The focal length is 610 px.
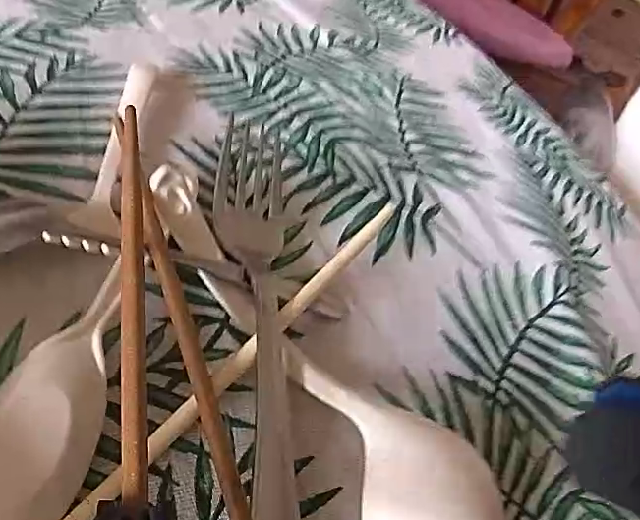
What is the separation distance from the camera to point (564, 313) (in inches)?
10.88

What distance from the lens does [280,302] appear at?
20.2 centimetres

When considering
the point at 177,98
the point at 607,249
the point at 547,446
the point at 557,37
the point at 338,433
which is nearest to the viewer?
the point at 338,433

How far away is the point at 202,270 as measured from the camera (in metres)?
0.198

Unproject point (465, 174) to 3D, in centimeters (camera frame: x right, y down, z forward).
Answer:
(8.1, -4.8, 32.4)

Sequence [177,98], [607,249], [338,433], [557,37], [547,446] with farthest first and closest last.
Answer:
1. [557,37]
2. [607,249]
3. [177,98]
4. [547,446]
5. [338,433]

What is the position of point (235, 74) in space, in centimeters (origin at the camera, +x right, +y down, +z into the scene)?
(-3.9, -9.8, 30.8)

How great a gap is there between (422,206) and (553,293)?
77 mm

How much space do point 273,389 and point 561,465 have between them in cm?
12.2

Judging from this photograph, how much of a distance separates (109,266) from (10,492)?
3.38 inches

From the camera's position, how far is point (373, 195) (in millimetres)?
275

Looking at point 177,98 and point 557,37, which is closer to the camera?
point 177,98

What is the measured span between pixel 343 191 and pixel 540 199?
14.6cm

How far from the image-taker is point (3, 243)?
0.180 m

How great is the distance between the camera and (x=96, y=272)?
0.186 m

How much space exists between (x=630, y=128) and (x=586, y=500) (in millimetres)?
1752

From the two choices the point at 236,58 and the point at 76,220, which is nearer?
the point at 76,220

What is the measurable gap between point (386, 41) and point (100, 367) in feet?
1.143

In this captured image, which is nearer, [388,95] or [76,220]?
[76,220]

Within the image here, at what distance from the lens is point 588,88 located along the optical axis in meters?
1.546

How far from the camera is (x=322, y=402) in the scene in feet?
0.608

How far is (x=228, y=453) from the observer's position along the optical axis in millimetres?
144

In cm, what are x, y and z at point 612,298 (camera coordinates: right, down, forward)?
(16.6, 1.3, 31.0)
